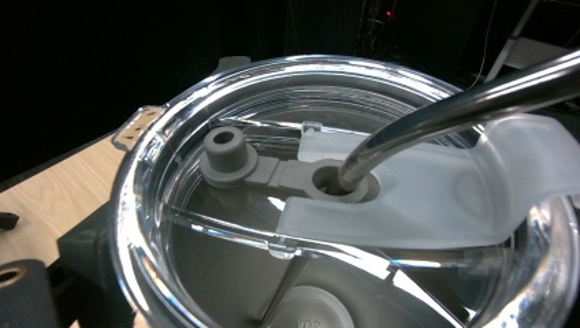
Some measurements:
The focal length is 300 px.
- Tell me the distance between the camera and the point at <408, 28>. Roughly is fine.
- ~1.6 meters
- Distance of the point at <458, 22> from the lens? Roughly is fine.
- ~1.4 meters
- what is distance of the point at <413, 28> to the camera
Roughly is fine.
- ~1.6 meters
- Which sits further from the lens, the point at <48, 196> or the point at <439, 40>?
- The point at <439, 40>
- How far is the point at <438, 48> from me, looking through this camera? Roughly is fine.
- ~1.5 meters
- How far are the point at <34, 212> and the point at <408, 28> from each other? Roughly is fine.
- ~1.8 meters
